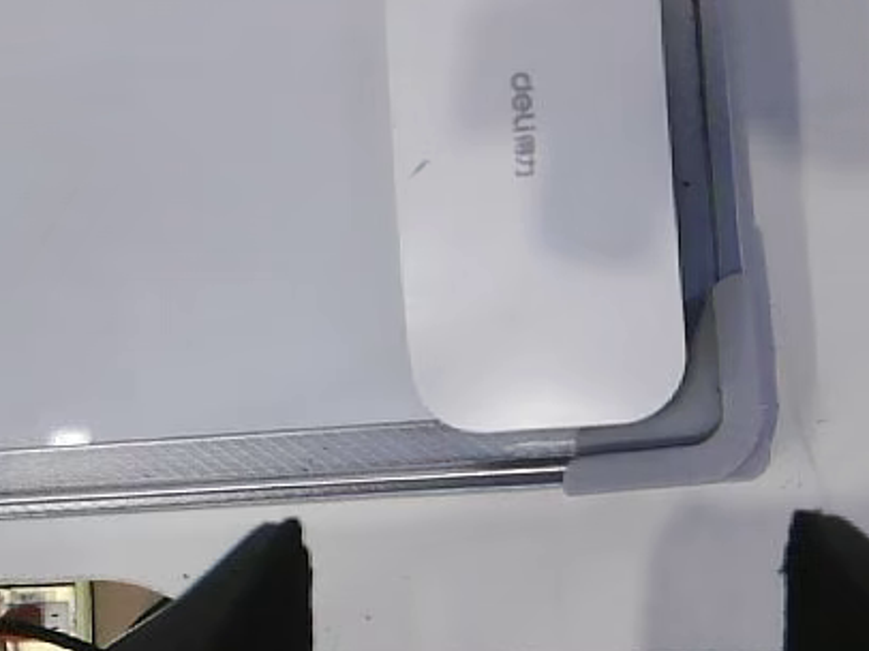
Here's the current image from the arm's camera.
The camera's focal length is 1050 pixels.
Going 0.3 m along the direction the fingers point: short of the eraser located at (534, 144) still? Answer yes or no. No
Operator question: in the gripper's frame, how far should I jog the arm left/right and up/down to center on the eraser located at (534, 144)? Right 0.001 m and up 0.022 m
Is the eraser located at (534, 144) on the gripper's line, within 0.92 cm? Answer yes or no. No
